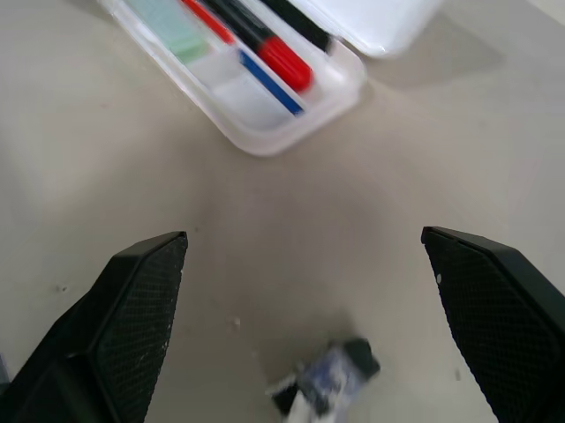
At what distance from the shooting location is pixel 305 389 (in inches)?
5.64

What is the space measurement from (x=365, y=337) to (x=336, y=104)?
0.451 ft

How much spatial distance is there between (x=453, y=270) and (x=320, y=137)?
0.137 m

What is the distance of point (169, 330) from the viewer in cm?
8.5

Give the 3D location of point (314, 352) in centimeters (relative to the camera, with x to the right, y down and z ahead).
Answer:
(1.6, 6.1, 15.0)

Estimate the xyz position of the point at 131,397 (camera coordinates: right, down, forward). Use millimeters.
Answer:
(-27, 35, 64)

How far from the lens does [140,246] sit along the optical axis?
3.29 inches

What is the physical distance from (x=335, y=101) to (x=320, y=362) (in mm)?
149

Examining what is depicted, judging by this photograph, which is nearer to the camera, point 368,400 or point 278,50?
point 368,400

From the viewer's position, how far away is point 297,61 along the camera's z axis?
21.6cm

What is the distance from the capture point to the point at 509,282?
2.59 inches

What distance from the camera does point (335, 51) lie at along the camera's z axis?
0.230m

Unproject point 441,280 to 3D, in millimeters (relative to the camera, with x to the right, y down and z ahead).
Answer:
(43, 18, 91)

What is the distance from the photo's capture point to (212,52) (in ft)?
0.708

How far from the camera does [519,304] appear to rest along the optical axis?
0.207ft

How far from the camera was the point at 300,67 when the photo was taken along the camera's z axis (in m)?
0.215

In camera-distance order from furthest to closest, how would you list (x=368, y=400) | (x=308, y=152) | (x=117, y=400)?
(x=308, y=152)
(x=368, y=400)
(x=117, y=400)

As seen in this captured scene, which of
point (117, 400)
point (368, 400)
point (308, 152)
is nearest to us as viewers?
point (117, 400)

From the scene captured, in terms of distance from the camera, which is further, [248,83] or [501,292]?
[248,83]

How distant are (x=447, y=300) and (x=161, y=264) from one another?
72 mm

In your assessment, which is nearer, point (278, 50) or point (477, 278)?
point (477, 278)

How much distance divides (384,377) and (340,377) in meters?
0.018

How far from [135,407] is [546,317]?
7.5 cm
